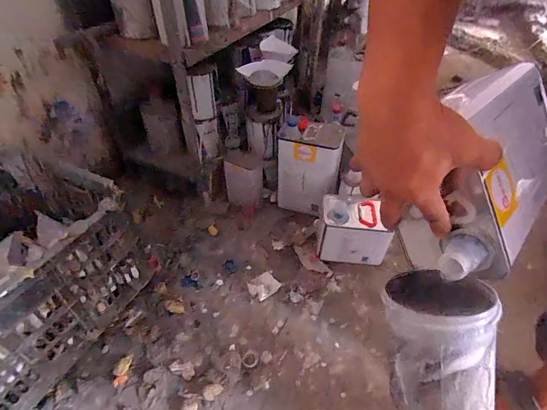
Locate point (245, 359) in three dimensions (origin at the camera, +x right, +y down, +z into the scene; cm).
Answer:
(-5.7, 31.9, 69.0)

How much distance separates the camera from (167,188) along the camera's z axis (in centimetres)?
98.7

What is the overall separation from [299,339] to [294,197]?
0.393m

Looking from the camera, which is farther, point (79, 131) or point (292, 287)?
point (79, 131)

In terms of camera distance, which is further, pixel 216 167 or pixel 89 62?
pixel 216 167

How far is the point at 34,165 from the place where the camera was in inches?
29.84

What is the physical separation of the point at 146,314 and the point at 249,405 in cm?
31.1

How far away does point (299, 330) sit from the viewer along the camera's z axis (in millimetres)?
741

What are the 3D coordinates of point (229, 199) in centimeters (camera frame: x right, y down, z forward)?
(-13.6, -1.7, 103.0)

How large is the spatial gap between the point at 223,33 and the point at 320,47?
0.650 m

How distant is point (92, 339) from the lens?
697mm

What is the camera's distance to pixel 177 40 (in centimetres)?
77.4

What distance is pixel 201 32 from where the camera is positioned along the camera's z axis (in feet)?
2.613

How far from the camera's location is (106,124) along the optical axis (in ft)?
3.025

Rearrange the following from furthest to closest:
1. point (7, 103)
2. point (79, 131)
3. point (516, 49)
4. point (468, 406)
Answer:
1. point (516, 49)
2. point (79, 131)
3. point (7, 103)
4. point (468, 406)

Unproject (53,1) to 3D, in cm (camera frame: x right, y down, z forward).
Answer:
(-45.9, -42.3, 69.3)

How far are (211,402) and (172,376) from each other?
0.317 ft

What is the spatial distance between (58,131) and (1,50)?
0.732 feet

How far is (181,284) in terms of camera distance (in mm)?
838

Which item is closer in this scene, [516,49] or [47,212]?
[47,212]

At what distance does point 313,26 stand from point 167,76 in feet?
2.317

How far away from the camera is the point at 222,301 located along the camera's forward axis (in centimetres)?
80.4

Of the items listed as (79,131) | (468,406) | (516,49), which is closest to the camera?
(468,406)
